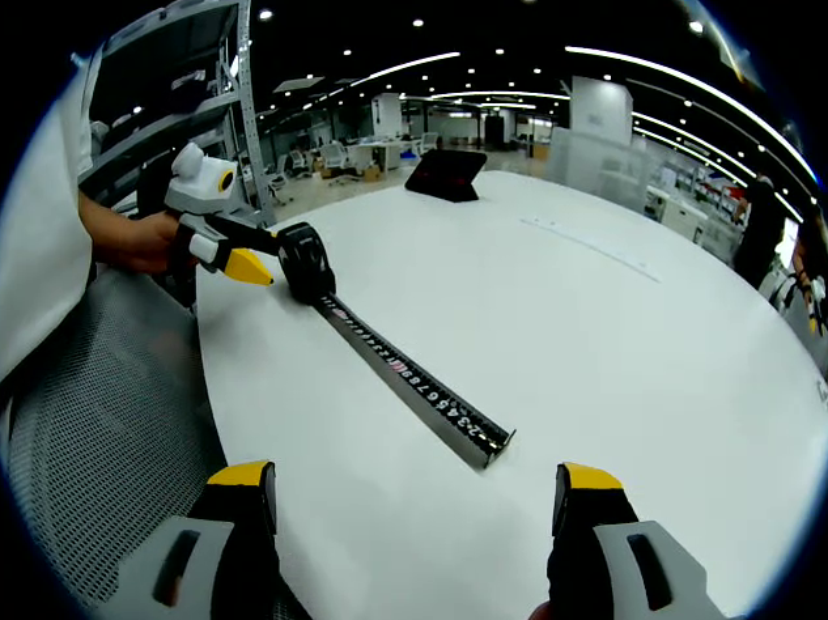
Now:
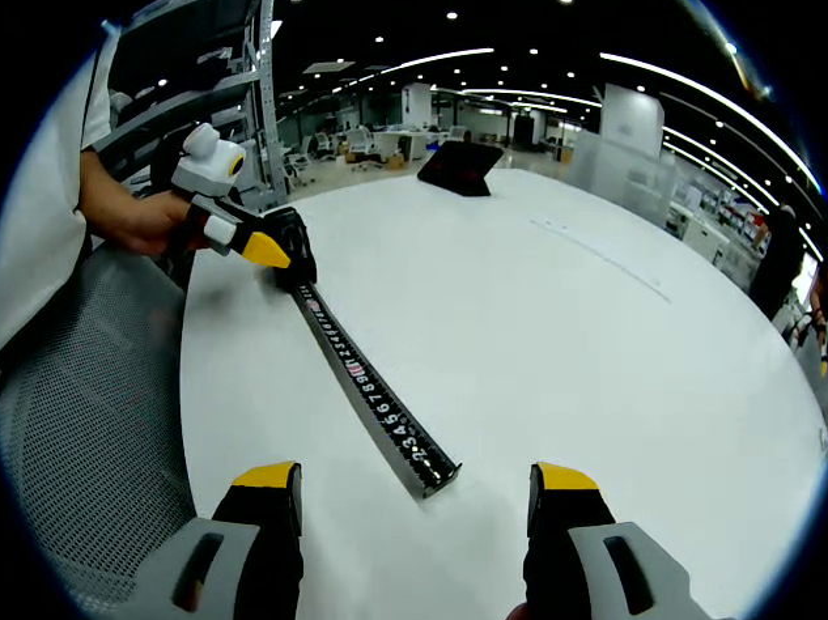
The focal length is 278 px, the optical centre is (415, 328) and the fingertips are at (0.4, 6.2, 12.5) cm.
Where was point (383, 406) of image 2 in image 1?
[433, 394]
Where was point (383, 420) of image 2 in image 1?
[437, 407]
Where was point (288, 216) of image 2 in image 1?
[303, 231]
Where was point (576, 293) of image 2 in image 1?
[575, 283]
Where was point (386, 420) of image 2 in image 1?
[438, 406]
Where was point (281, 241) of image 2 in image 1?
[300, 255]
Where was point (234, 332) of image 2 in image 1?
[255, 348]
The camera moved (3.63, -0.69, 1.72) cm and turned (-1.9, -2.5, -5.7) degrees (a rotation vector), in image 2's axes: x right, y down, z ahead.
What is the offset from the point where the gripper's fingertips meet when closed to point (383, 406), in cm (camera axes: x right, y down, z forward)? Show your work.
Match in image 1: (433, 394)
Lens distortion: small
With the camera's turn undone = (433, 394) rotated by (1.9, 2.5, 5.7) degrees = (439, 387)
Shift in x = 439 - 383 = 56 px
Pixels from centre = 439 - 415 = 24 px
Depth = (focal length × move right - pixels from centre × move ahead) / shift = (278 × 3.63 - 24 × 1.72) / 56 = (1009.14 - 41.28) / 56 = 967.86 / 56 = 17.3 cm
Right of the camera = (x - centre x) × depth / focal length = (383 - 415) × 17.3 / 278 = -2.0 cm
Down from the camera = (y - centre y) × depth / focal length = (406 - 328) × 17.3 / 278 = 4.9 cm
From the fingertips = (right, down, depth) - fingertips = (-2.0, 4.9, 17.3) - (0.4, 6.2, 12.5) = (-2.4, -1.3, 4.8) cm
Between the fingers? no
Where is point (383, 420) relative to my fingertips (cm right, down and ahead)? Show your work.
Match in image 1: (437, 407)
Lens distortion: small
With the camera's turn undone = (437, 407) rotated by (1.9, 2.5, 5.7) degrees = (442, 400)
Shift in x = 442 - 383 = 59 px
Pixels from centre = 442 - 415 = 27 px
Depth = (focal length × move right - pixels from centre × move ahead) / shift = (278 × 3.63 - 27 × 1.72) / 59 = (1009.14 - 46.44) / 59 = 962.7 / 59 = 16.3 cm
Right of the camera ≈ -1.9 cm
Down from the camera ≈ 5.6 cm
From the fingertips = (right, down, depth) - fingertips = (-1.9, 5.6, 16.3) - (0.4, 6.2, 12.5) = (-2.3, -0.6, 3.8) cm
Between the fingers? no
